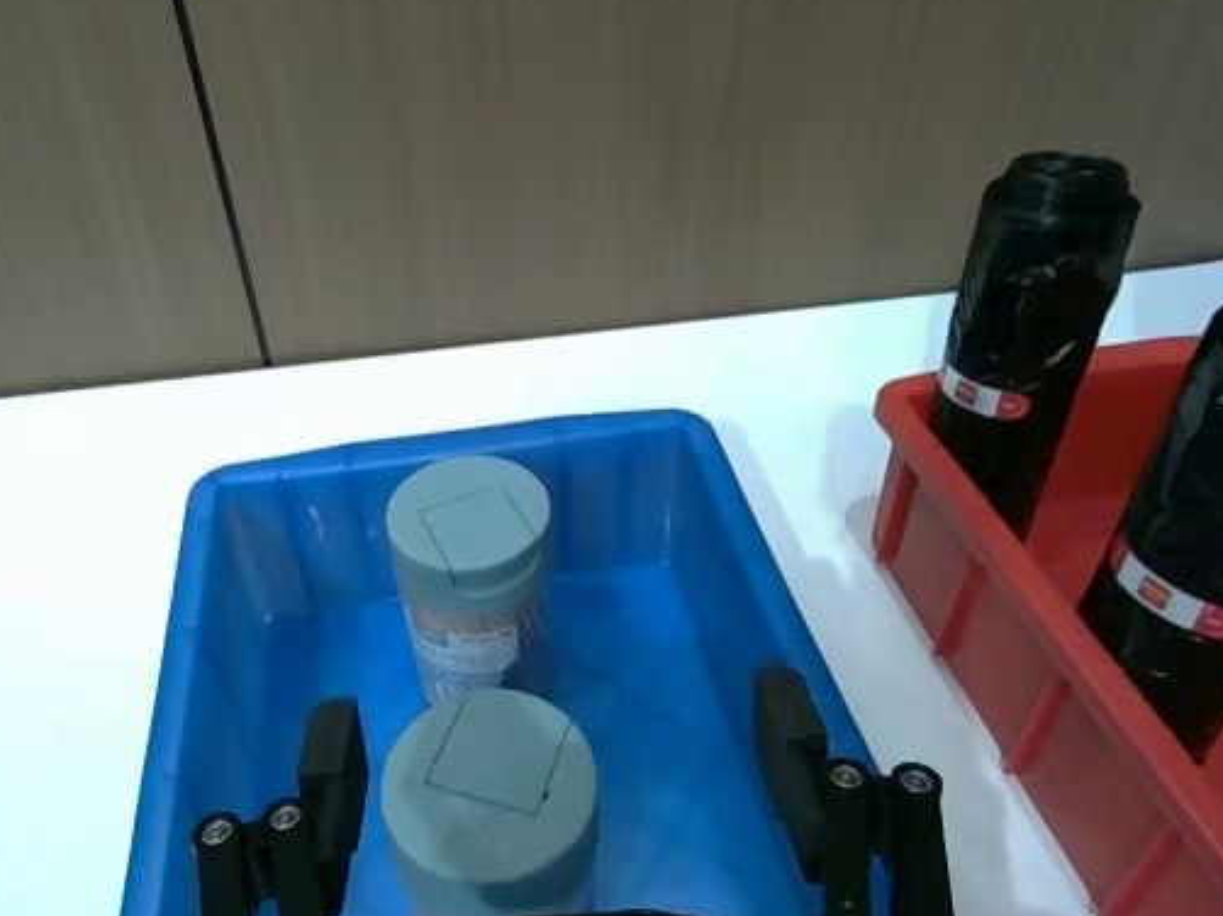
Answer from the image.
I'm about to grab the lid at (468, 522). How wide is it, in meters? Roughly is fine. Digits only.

0.05

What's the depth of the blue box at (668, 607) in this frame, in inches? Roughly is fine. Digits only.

14

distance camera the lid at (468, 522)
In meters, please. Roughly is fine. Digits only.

0.28

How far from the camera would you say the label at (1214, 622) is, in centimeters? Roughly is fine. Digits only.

23

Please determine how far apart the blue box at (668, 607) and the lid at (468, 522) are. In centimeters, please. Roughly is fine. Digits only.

11

